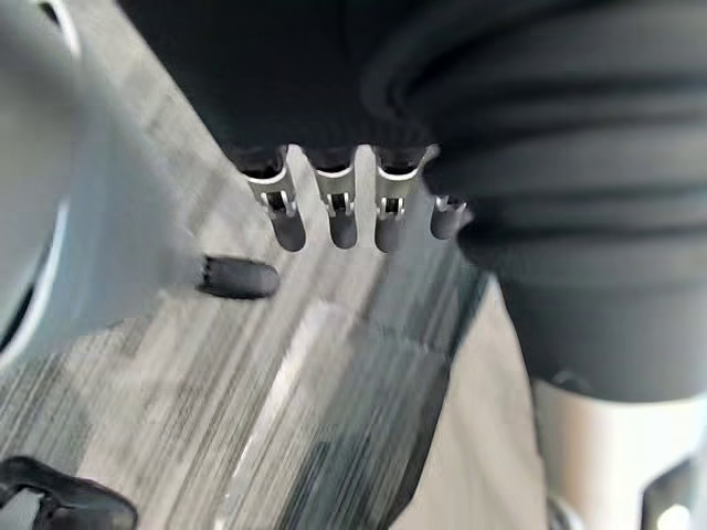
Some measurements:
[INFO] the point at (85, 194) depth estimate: 0.133 m
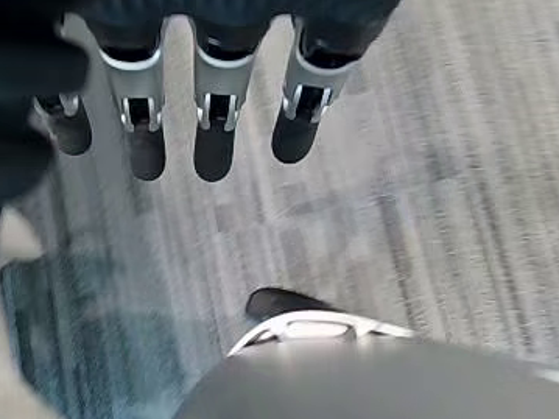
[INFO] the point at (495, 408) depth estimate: 0.108 m
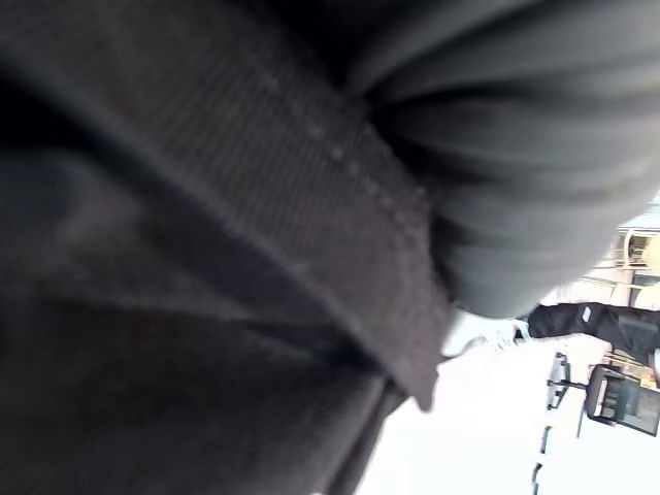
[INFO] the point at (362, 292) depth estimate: 0.063 m
